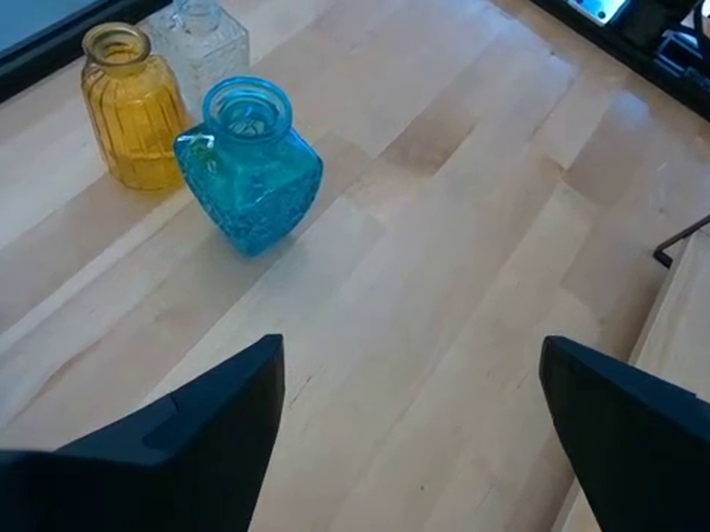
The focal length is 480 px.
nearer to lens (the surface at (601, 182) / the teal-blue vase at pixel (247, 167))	The teal-blue vase at pixel (247, 167)
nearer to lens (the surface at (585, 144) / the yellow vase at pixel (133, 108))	The yellow vase at pixel (133, 108)
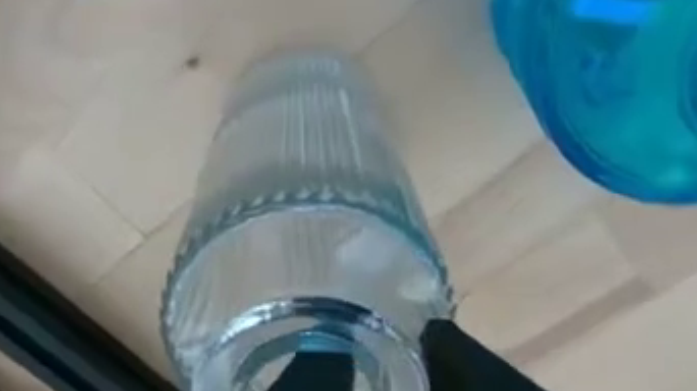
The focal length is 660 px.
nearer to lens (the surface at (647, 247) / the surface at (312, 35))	The surface at (312, 35)
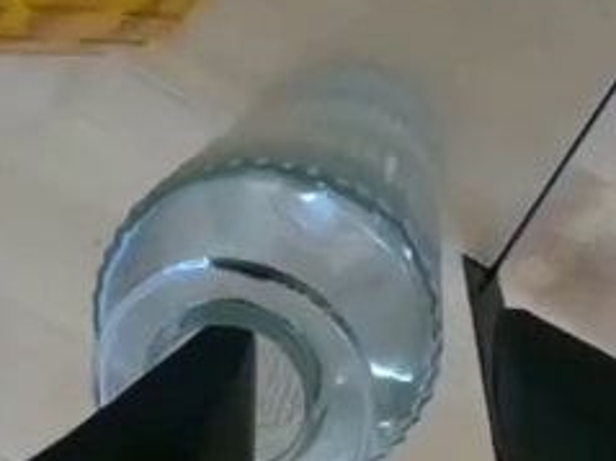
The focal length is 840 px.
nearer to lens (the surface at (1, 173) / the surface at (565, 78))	The surface at (565, 78)
